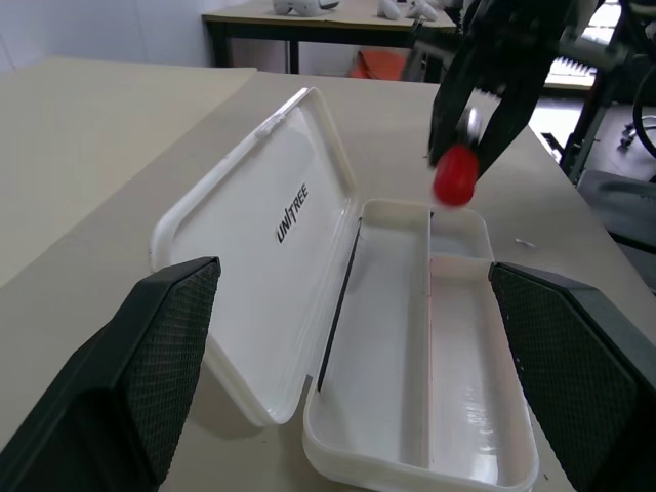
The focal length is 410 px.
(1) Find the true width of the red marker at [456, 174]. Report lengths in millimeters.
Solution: 19 mm
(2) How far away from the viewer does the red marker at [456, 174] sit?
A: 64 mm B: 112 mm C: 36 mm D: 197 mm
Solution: D
